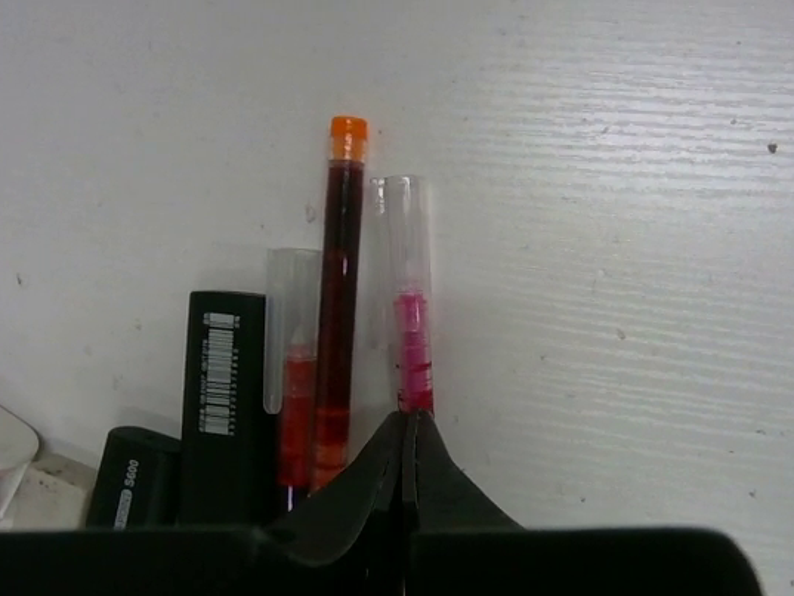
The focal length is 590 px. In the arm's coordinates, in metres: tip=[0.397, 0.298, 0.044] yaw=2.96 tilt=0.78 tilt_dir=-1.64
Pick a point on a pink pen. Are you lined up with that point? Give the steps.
Pink pen: at (397, 194)
Spot straight below the gripper: (419, 411)
Error right in the image ~ -0.005 m
Error up in the image ~ 0.058 m
Image right, in the arm's axes = (cos(yaw), sin(yaw)) = (cos(2.96), sin(2.96)) = (-0.984, 0.181)
Image up, in the arm's axes = (-sin(yaw), cos(yaw)) = (-0.181, -0.984)
Move = error right * image right + error up * image up = -0.005 * (-0.984, 0.181) + 0.058 * (-0.181, -0.984) = (-0.006, -0.058) m
New position = tip + move = (0.397, 0.298) + (-0.006, -0.058) = (0.391, 0.240) m
Distance to move = sqrt((-0.006)**2 + (-0.058)**2) = 0.058 m
Lined up (within 0.02 m)? 0.058 >= 0.02, so no
